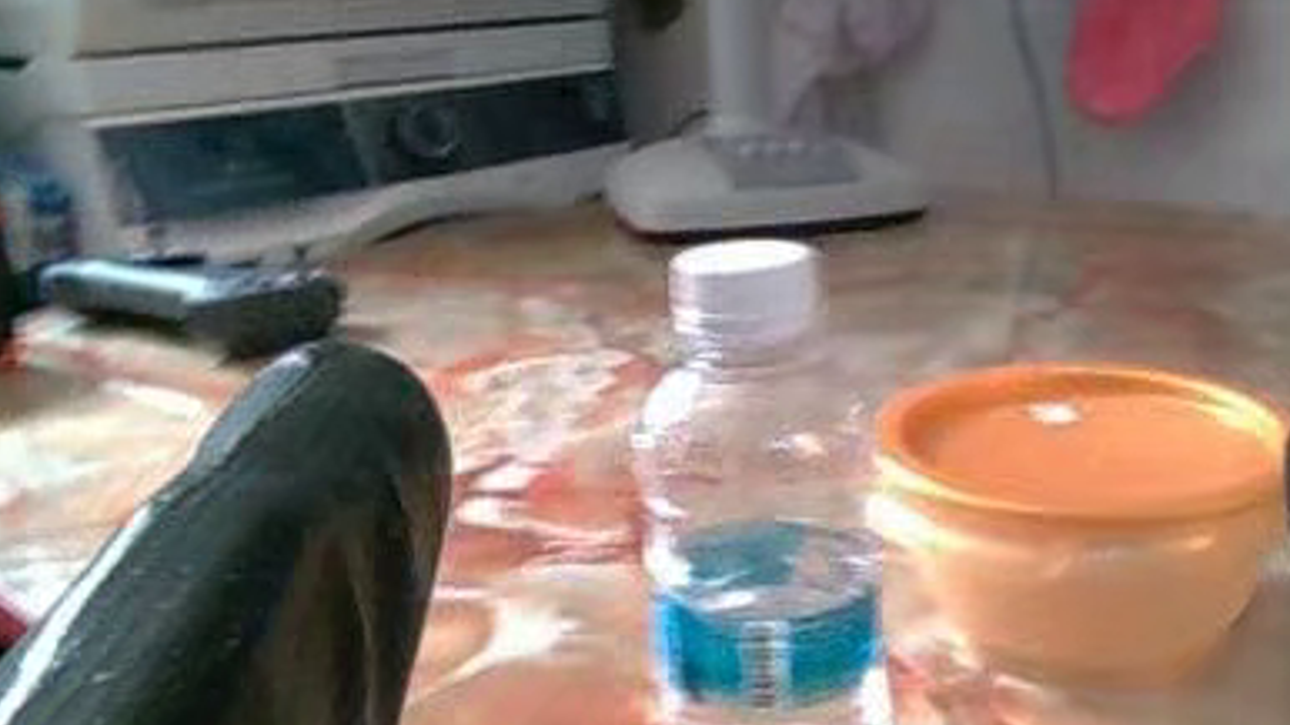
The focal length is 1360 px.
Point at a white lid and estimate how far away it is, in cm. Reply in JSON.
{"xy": [743, 292], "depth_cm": 30.0}
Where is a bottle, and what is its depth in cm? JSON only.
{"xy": [750, 449], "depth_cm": 29.6}
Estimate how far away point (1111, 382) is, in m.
0.46
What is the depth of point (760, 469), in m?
0.30
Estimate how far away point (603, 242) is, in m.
1.04
